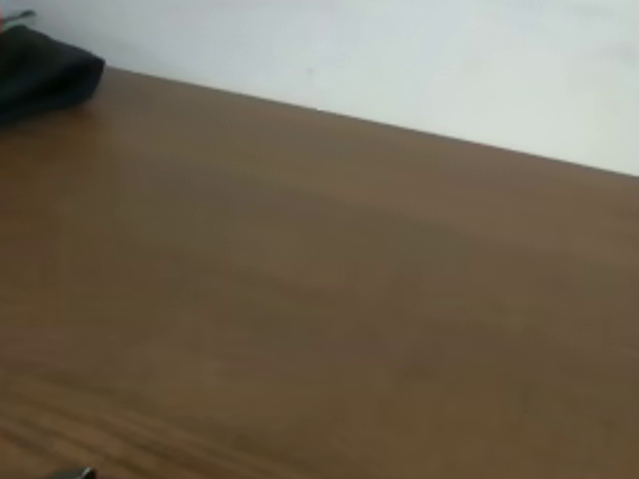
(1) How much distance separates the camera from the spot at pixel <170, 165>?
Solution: It's 58.4 centimeters away.
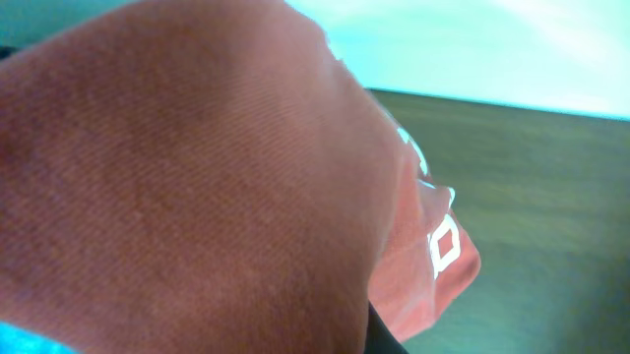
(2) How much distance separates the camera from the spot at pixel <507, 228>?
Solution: It's 32.2 centimeters away.
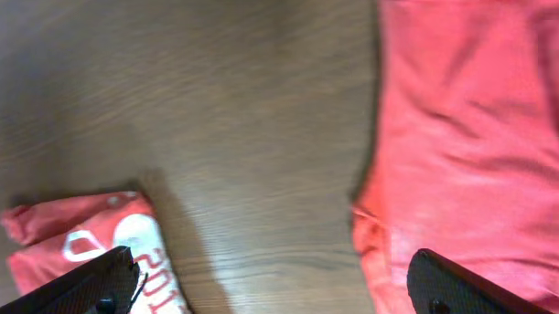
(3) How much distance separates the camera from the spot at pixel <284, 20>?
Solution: It's 20.3 centimeters away.
